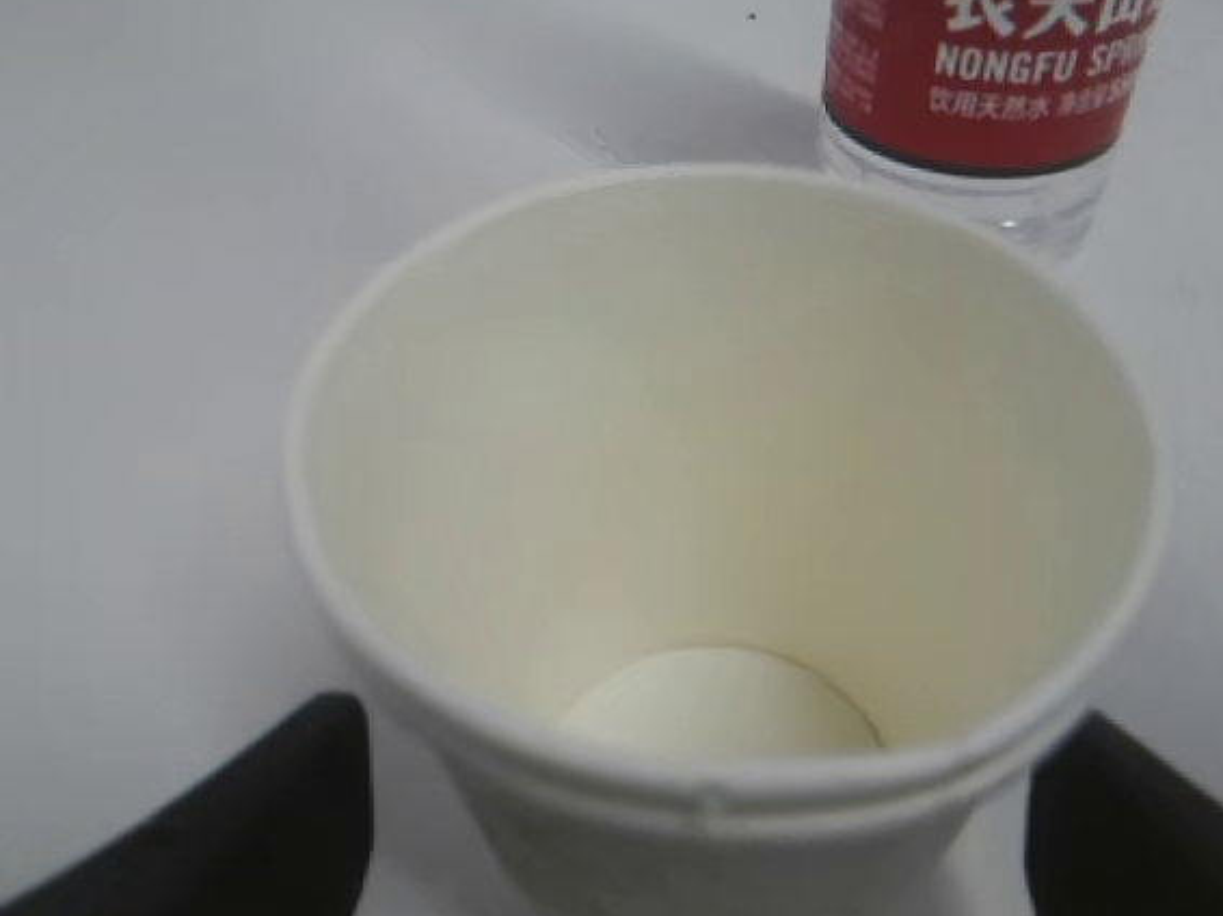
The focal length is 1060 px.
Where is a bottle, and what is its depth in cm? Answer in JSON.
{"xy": [977, 100], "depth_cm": 19.7}
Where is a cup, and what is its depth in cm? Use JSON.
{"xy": [655, 409], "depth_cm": 13.0}
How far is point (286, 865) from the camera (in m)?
0.097
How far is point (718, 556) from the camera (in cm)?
15.0
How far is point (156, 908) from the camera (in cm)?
7.7
